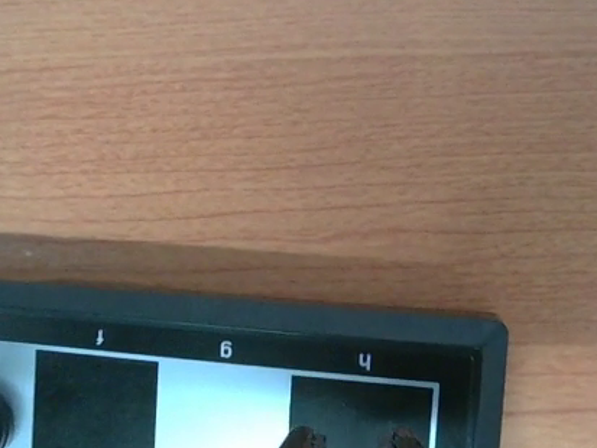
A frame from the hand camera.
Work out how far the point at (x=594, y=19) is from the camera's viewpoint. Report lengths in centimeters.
About 13.0 centimeters from the camera.
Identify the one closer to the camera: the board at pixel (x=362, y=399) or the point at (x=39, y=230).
I'd say the board at pixel (x=362, y=399).
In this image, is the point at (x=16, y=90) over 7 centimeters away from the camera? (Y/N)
Y
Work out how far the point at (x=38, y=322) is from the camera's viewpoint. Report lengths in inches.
Roughly 5.5 inches.
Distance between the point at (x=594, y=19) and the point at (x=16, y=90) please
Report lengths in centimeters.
approx 14.9 centimeters
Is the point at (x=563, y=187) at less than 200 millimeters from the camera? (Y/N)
Y
